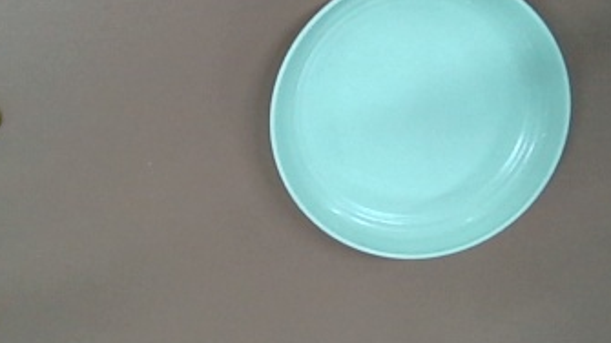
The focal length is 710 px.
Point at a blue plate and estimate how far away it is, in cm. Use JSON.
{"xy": [422, 97], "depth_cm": 47.6}
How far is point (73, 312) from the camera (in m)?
0.52
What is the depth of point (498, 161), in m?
0.49
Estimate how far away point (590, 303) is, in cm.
53.2
